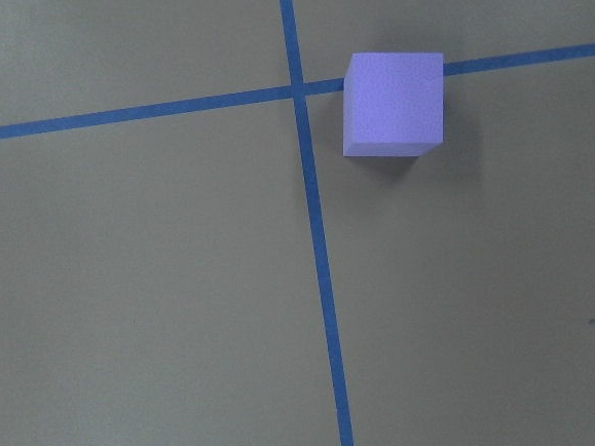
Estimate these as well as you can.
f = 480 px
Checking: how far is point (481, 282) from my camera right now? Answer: 0.381 metres.
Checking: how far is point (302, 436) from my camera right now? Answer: 0.381 metres.
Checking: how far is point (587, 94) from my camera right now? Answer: 0.380 metres.
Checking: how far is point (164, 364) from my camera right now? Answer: 0.381 metres.
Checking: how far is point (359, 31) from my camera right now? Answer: 0.382 metres.
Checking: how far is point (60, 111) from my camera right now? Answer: 0.382 metres.
